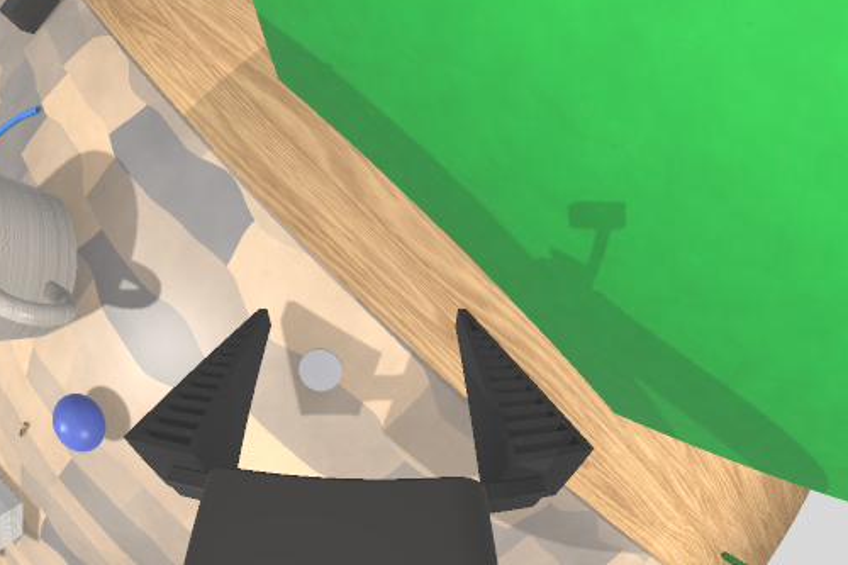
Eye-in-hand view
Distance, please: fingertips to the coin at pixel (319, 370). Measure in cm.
Distance from the claw tips to the coin at pixel (319, 370) is estimated at 3 cm.

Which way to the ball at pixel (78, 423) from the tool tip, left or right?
The ball at pixel (78, 423) lies to the gripper's left.

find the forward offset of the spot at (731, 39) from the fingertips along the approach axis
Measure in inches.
Counting only the direction the gripper points, the spot at (731, 39) is ahead of the jaw tips by 3 in.

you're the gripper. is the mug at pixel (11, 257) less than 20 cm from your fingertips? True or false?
True

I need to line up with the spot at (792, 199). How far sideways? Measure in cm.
To line the gripper up with the spot at (792, 199), it needs to move 34 cm to the right.

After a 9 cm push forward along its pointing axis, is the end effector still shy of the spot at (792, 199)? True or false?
False

